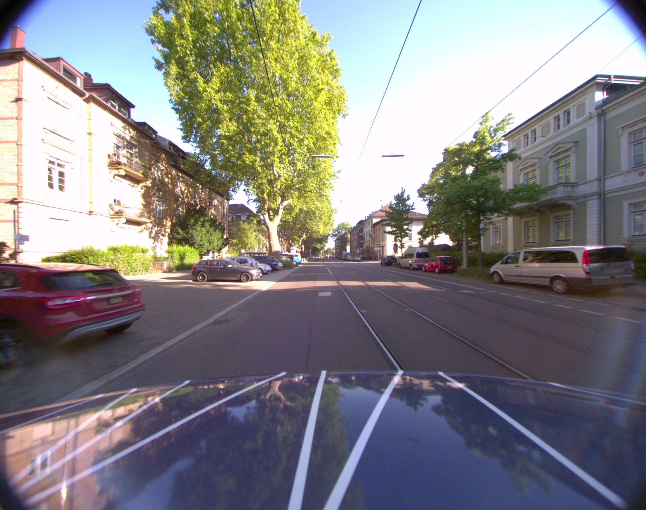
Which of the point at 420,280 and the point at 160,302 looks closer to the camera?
the point at 160,302

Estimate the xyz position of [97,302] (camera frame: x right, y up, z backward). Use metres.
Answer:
(-3.82, -0.75, -3.82)

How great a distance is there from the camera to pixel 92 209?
650 inches

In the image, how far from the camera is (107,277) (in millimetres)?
4378

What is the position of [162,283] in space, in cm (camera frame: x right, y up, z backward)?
(-953, -155, -1340)

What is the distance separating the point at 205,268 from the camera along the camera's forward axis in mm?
14012

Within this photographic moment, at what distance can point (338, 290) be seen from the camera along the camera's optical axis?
424 inches

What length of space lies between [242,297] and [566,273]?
1308 centimetres

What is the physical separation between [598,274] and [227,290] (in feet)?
50.0

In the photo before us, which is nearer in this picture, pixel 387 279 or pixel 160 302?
pixel 160 302

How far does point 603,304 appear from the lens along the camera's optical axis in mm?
7727

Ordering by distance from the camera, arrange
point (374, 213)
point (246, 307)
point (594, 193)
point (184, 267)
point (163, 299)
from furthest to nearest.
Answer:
1. point (374, 213)
2. point (184, 267)
3. point (594, 193)
4. point (163, 299)
5. point (246, 307)

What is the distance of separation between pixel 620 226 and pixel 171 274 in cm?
3032

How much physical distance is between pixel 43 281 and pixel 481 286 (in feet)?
49.4

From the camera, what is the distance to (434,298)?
27.9 ft

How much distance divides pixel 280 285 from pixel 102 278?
9595 millimetres

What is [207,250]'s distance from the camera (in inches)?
1011

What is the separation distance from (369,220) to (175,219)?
5831 cm

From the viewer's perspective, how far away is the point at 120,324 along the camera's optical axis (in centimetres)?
412

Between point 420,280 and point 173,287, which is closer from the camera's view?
point 173,287

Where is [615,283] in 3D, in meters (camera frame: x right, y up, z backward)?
(10.42, -0.93, -8.11)

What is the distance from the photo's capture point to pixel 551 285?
9.43m

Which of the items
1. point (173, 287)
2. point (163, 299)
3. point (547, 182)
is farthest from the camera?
point (547, 182)
